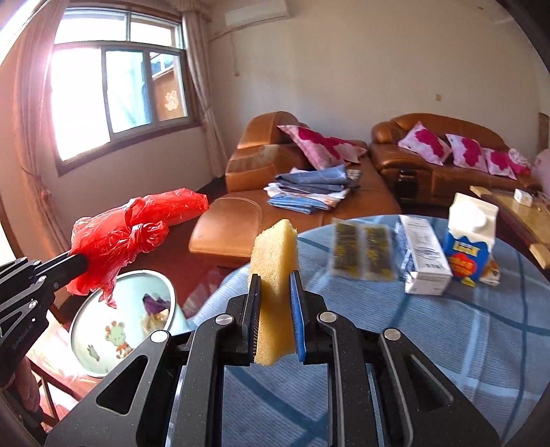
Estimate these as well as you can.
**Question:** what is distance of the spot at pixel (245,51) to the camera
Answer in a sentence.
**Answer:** The spot at pixel (245,51) has a depth from the camera of 6.6 feet.

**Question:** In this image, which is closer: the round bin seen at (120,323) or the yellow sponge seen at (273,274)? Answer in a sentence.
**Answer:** Depth-wise, of the round bin seen at (120,323) and the yellow sponge seen at (273,274), the nearer is the yellow sponge.

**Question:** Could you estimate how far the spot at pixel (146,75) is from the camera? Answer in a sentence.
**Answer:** The distance between the lens and the spot at pixel (146,75) is 4.7 feet.

